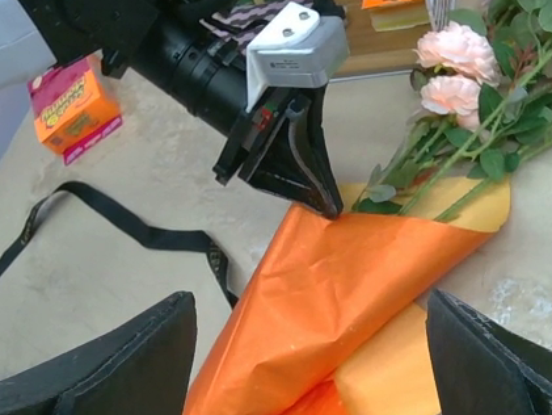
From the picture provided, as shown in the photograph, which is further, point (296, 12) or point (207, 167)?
point (207, 167)

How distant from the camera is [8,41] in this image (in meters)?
0.303

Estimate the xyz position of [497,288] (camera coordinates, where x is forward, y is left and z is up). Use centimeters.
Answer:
(39.9, -17.8, -6.5)

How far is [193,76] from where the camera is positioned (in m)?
0.358

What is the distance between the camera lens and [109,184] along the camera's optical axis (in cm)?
66.3

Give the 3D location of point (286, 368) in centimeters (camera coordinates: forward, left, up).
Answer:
(39.7, -0.8, -12.5)

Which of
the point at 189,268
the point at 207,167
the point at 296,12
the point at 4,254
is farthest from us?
the point at 4,254

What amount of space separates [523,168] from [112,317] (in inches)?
17.28

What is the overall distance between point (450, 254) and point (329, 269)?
9.2 cm

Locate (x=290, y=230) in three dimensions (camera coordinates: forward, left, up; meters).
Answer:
(0.428, -0.012, -0.019)

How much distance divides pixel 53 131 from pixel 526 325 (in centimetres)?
60.6

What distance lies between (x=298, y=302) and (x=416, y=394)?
0.366 ft

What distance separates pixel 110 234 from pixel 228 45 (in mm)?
337

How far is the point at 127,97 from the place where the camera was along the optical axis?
727mm

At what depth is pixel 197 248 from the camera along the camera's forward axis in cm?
55.1

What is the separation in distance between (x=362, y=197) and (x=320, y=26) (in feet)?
0.599

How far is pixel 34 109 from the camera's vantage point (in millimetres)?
739

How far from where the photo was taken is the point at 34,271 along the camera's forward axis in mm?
652

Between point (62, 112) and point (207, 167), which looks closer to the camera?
point (207, 167)

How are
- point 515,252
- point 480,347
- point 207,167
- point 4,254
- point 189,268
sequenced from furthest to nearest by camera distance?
point 4,254, point 207,167, point 189,268, point 515,252, point 480,347

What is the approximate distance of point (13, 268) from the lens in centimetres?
67.3

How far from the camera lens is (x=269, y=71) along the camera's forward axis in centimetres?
31.1

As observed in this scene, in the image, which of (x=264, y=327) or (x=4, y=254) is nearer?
(x=264, y=327)
